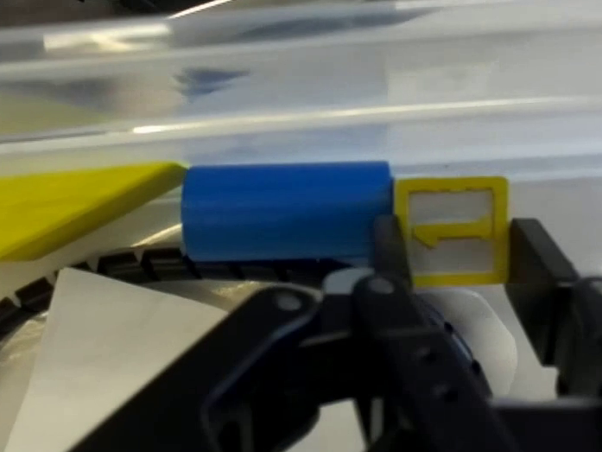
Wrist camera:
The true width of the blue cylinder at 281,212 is 2.7cm.
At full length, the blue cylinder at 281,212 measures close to 5.9cm.
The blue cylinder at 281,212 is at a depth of 17.7cm.
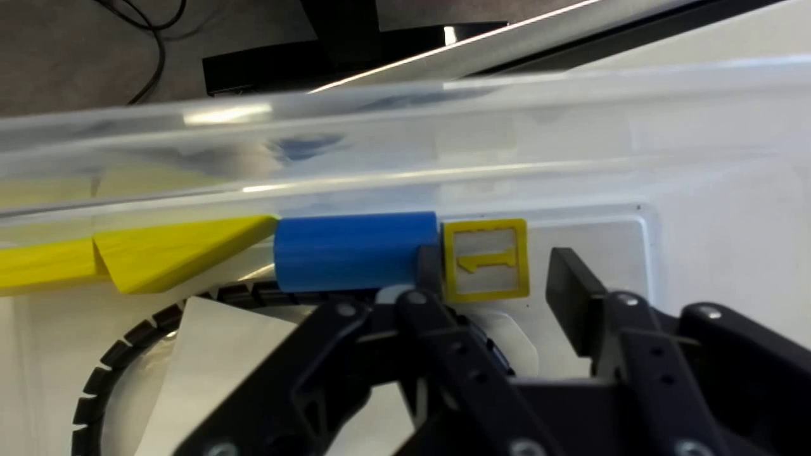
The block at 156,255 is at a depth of 16.6cm.
